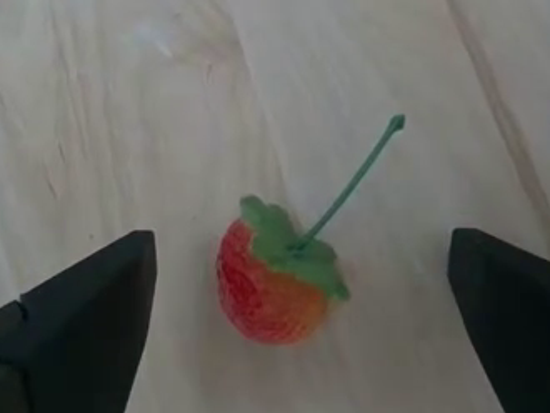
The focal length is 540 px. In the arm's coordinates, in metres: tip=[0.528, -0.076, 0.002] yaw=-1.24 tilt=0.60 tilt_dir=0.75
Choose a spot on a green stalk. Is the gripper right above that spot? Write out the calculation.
Green stalk: pixel (352, 185)
Spot straight below the gripper: (307, 258)
Offset right in the picture ≈ 0.009 m
Offset up in the picture ≈ 0.015 m
Picture right, in the arm's axes = (cos(yaw), sin(yaw)) = (cos(-1.24), sin(-1.24)) = (0.325, -0.946)
Picture up, in the arm's axes = (-sin(yaw), cos(yaw)) = (0.946, 0.325)
Move = offset right × picture right + offset up × picture up = 0.009 × (0.325, -0.946) + 0.015 × (0.946, 0.325) = (0.017, -0.004) m
Target = tip + move = (0.528, -0.076) + (0.017, -0.004) = (0.545, -0.080) m
Distance to move = √(0.017² + (-0.004)²) = 0.017 m
Lined up (within 0.02 m)? 0.017 < 0.02, so yes
